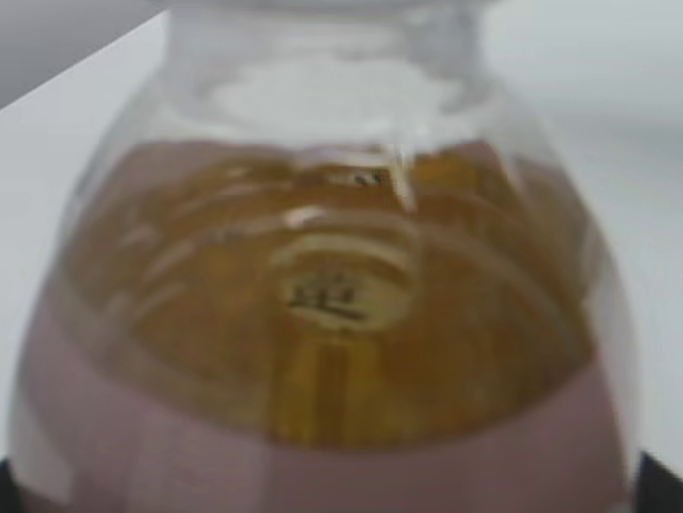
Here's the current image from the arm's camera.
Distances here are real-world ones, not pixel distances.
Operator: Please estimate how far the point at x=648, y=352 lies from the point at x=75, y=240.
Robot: 24.3 centimetres
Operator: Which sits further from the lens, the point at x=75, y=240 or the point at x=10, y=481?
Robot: the point at x=75, y=240
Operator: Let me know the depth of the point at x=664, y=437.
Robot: 26.5 centimetres
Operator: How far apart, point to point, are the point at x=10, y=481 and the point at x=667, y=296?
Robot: 27.9 centimetres
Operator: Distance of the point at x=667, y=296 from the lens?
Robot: 31.5 centimetres
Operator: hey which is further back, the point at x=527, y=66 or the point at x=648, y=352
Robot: the point at x=527, y=66
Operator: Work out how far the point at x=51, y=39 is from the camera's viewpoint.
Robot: 55.8 centimetres
